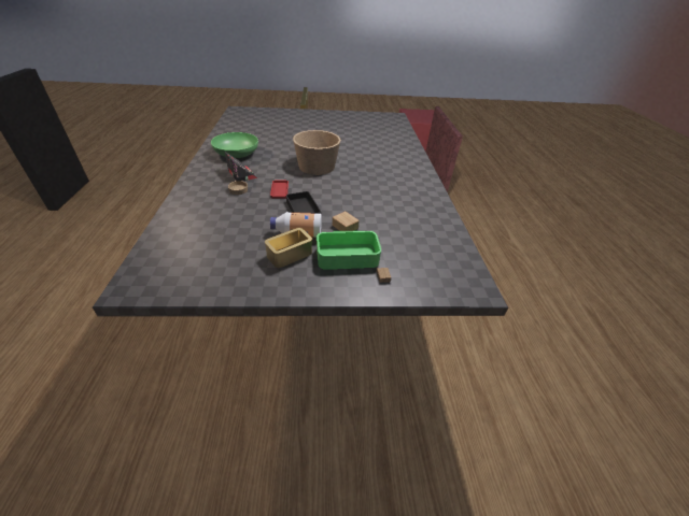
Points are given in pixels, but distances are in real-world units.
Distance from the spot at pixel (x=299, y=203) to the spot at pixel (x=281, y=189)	9.7 cm
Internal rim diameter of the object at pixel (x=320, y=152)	14.1 cm
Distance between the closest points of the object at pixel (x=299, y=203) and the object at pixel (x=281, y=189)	1.3 cm
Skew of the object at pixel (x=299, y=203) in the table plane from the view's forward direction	24 degrees
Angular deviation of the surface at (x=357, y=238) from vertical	2 degrees
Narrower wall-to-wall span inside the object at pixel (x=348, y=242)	8.0 cm
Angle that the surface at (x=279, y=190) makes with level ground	3 degrees
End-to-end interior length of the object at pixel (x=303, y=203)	11.4 cm
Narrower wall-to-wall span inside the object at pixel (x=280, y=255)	4.3 cm
